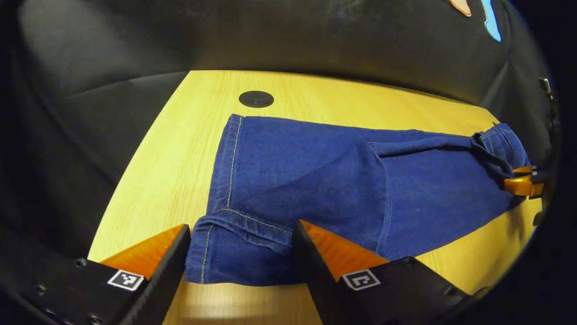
Depth-wise, of the spot at pixel x=289, y=28 and the yellow wooden table at x=166, y=165, the nearer is the yellow wooden table at x=166, y=165.
From the camera's viewpoint, the closer of the spot at pixel x=324, y=157 and the spot at pixel x=152, y=280 is the spot at pixel x=152, y=280.
In camera coordinates, the spot at pixel x=160, y=54 has a depth of 27.0 cm.
From the spot at pixel x=152, y=280 to the yellow wooden table at x=166, y=165 it is 14.5 cm.
The spot at pixel x=312, y=179 has a depth from the camera of 18.2 cm.
Of the spot at pixel x=376, y=45 and the spot at pixel x=149, y=186, the more remote from the camera is the spot at pixel x=376, y=45.
